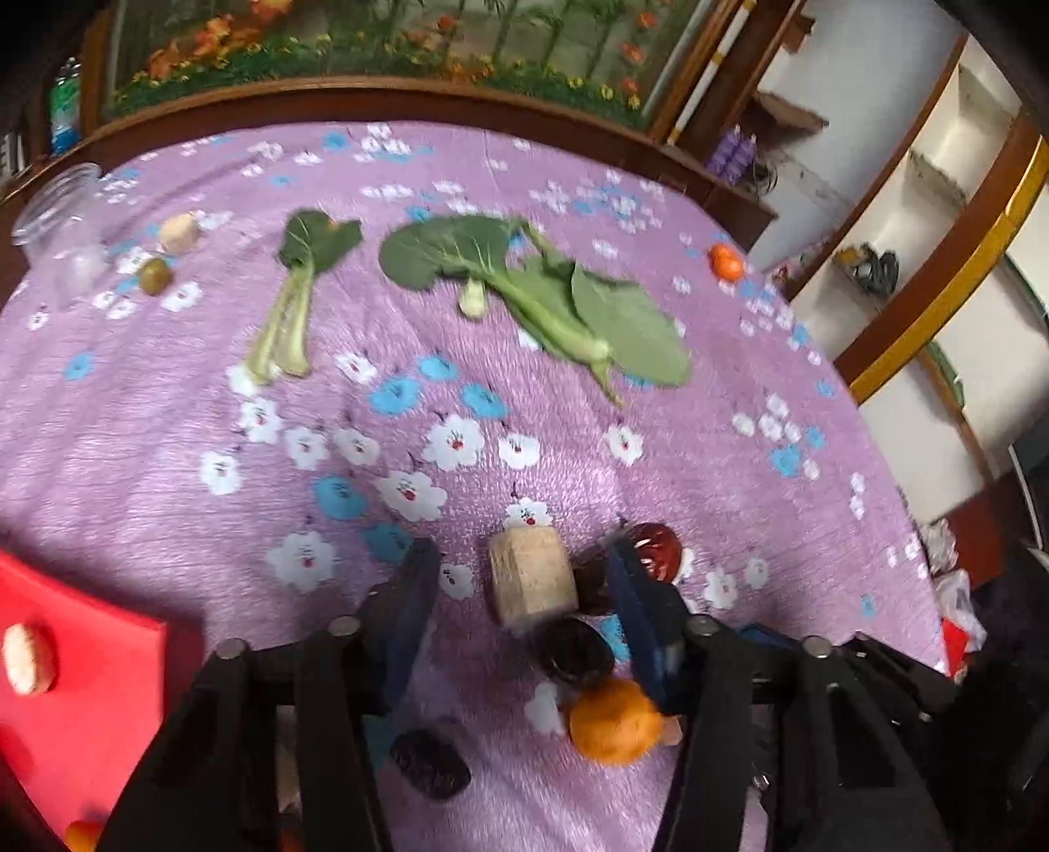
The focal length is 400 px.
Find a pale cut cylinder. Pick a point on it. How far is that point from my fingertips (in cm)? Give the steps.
Where the fingertips would meet: pixel (522, 546), depth ≈ 13.1 cm
Pale cut cylinder: pixel (532, 577), depth ≈ 12.5 cm
Ahead = object depth − fingertip depth = 12.5 − 13.1 = -0.6 cm
Right of the fingertips ≈ 0.3 cm
Down from the fingertips ≈ 0.9 cm
Distance = √(ahead² + right² + down²) = √((-0.6)² + 0.3² + 0.9²) = 1.1 cm
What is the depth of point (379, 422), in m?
0.16
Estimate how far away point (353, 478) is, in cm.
14.6
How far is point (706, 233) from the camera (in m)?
0.46
